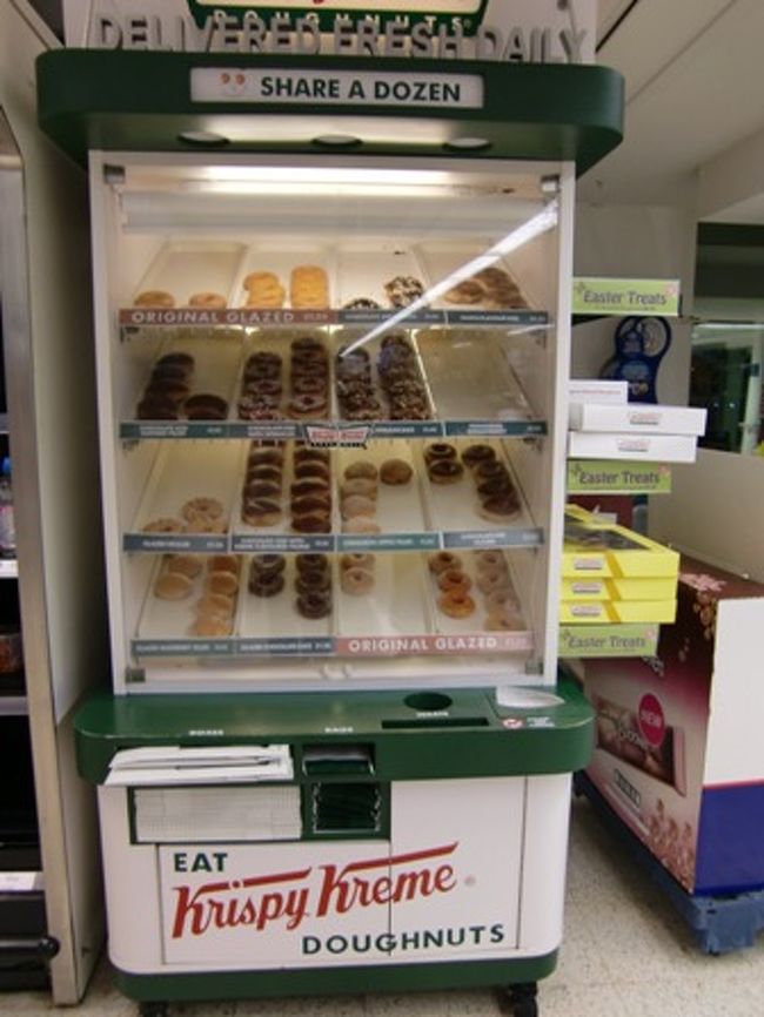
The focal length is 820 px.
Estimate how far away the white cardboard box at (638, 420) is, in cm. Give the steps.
Edge pixels: (569, 417), (706, 421)
Physical size ≈ 32.8 cm
Size in pixels = √((706 - 569)² + (421 - 417)²) = 137 px
Distance from the camera = focal length · physical size / size in pixels = 820 · 32.8 / 137 = 196.3 cm
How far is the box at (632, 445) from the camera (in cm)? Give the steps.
Edge pixels: (568, 445), (696, 450)
Physical size ≈ 30.9 cm
Size in pixels = √((696 - 568)² + (450 - 445)²) = 128 px
Distance from the camera = focal length · physical size / size in pixels = 820 · 30.9 / 128 = 198.0 cm
